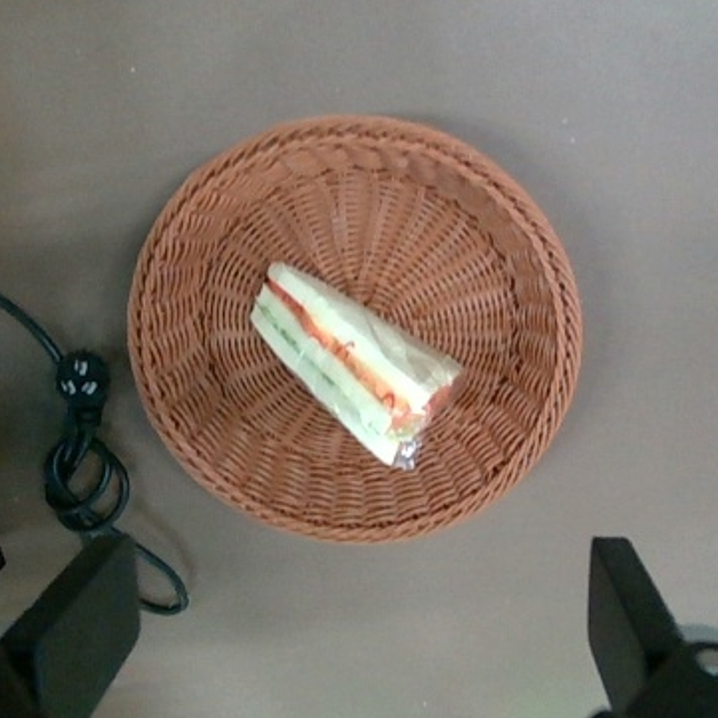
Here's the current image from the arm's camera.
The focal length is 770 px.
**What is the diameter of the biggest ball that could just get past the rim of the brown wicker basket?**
0.275 metres.

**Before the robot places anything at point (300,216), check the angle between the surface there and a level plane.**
5 deg.

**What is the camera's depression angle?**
69 deg.

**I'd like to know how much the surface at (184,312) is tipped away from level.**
59 deg.

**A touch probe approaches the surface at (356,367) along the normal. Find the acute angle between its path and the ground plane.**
48 deg.

